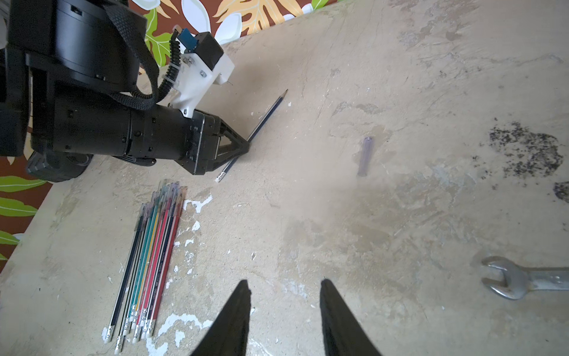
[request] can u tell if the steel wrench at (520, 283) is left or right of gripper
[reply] Right
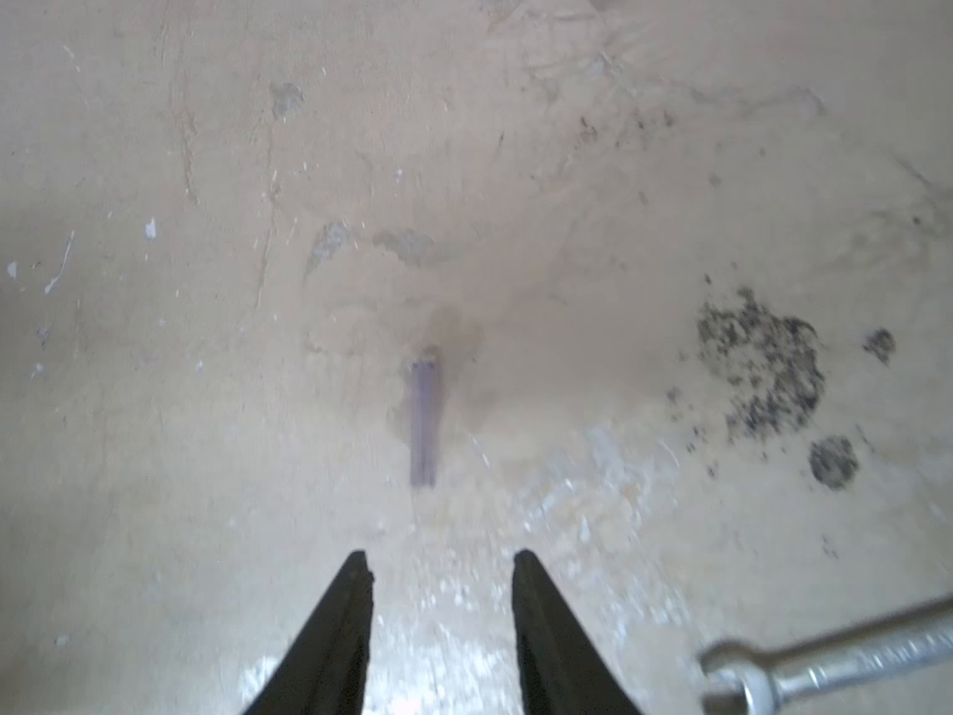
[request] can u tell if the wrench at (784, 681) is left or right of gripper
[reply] Right
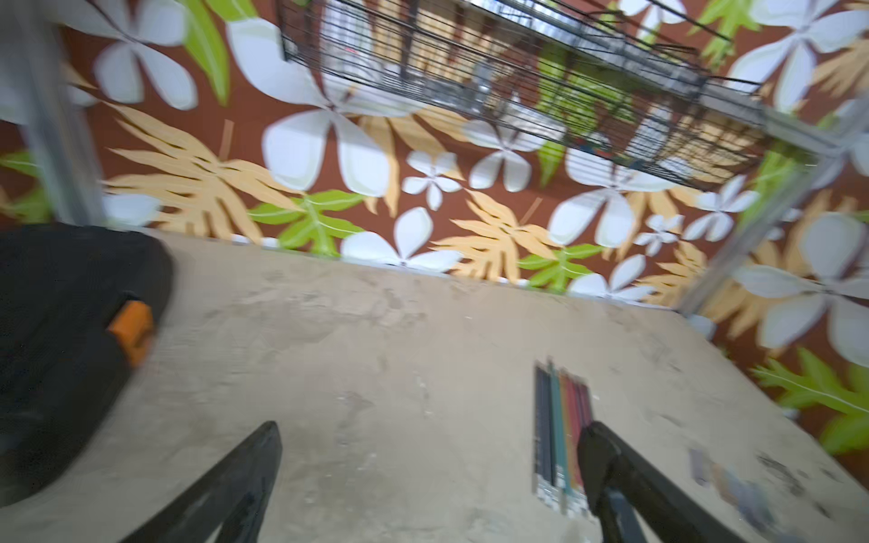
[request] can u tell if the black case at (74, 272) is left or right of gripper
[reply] Left
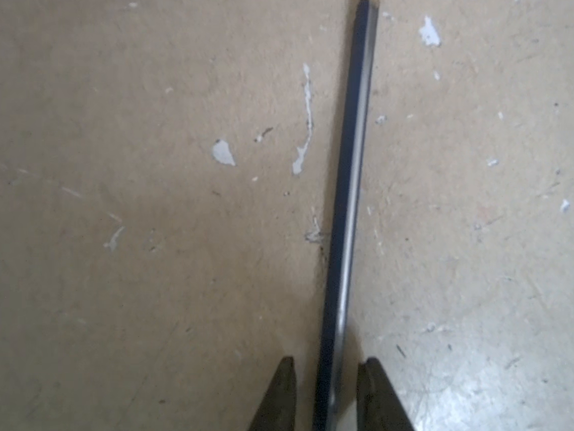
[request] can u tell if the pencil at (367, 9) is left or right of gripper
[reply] Right
